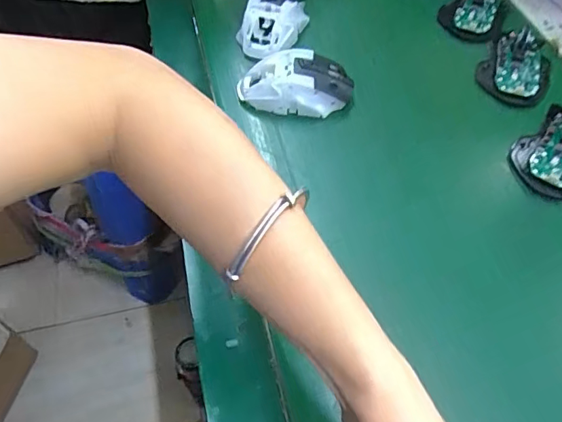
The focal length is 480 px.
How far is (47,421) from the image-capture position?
1.008 meters

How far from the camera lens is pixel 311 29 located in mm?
578

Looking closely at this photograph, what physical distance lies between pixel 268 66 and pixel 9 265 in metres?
1.008

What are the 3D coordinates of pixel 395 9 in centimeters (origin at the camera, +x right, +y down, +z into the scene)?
(14.3, -25.2, 60.7)

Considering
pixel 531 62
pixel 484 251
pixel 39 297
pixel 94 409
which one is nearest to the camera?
pixel 484 251

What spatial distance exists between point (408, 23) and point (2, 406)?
40.64 inches

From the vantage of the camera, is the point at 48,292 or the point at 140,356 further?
the point at 48,292

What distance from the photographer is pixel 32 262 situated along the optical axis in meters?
1.214

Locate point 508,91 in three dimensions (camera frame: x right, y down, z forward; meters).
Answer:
(0.240, -0.126, 0.512)

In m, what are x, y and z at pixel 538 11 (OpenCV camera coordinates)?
(0.321, -0.248, 0.602)

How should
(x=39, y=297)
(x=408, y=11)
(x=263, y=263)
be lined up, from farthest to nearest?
(x=39, y=297)
(x=408, y=11)
(x=263, y=263)

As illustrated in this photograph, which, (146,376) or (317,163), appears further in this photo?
(146,376)

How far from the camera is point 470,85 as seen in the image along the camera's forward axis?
53.2 centimetres

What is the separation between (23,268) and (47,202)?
0.185m

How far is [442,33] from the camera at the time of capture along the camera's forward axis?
581 mm

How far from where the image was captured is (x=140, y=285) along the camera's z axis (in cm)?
111.1

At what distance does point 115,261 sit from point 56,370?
0.886ft

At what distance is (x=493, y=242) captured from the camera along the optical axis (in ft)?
1.394

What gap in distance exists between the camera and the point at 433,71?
1.797ft

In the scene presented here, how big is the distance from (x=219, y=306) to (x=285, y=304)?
15.6cm

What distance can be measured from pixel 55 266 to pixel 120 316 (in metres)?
0.237

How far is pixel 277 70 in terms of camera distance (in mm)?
482

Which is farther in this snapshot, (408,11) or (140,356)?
(140,356)
